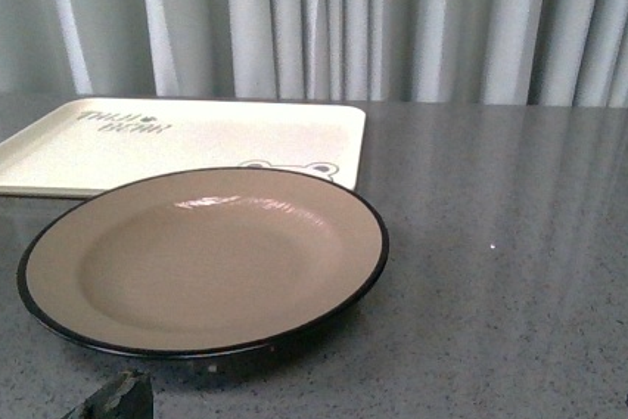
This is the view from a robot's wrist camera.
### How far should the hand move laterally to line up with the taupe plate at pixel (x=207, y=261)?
Roughly 9.4 cm to the left for the taupe plate at pixel (x=207, y=261).

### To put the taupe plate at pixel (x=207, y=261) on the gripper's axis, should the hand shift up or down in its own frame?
To aim directly at the taupe plate at pixel (x=207, y=261), the end effector must shift, in its own frame, down.

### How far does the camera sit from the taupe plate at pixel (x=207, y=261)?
40.3 cm.

